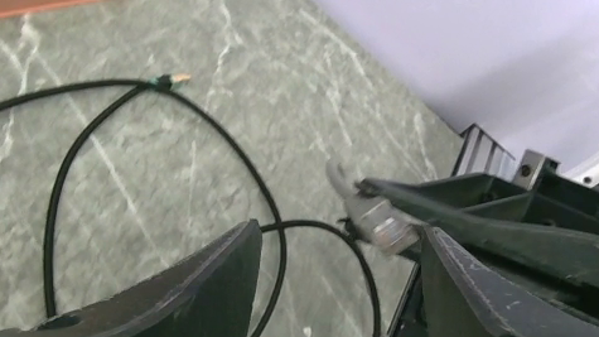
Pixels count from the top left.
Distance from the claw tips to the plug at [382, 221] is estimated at 2.7 cm.
